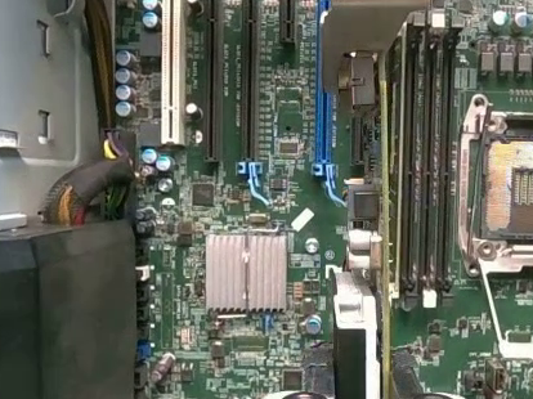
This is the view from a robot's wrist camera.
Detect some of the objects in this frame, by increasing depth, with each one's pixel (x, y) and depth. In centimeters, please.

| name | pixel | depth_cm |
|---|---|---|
| silver heatsink | [245, 273] | 28.1 |
| black ram slot | [428, 107] | 28.3 |

